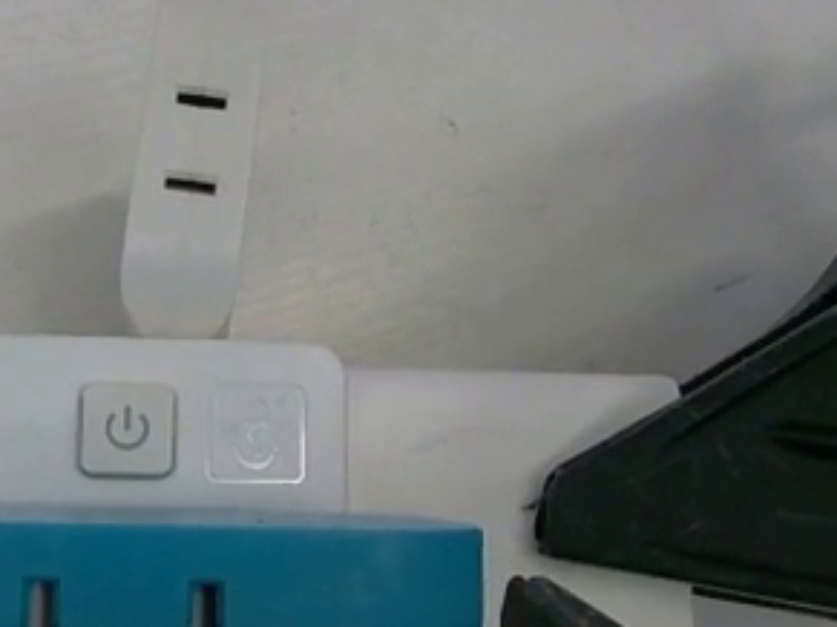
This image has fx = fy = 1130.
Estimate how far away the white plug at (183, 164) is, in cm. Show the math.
Physical span: about 1.7 cm
Edge pixels: (139, 160), (247, 172)
Span in pixels = sqrt((247 - 139)^2 + (172 - 160)^2) = 109 px
Distance from the camera = focal length * physical span / span in pixels = 1130 * 1.7 / 109 = 17.6 cm
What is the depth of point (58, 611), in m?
0.089
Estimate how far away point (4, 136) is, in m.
0.235
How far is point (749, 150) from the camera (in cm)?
28.9
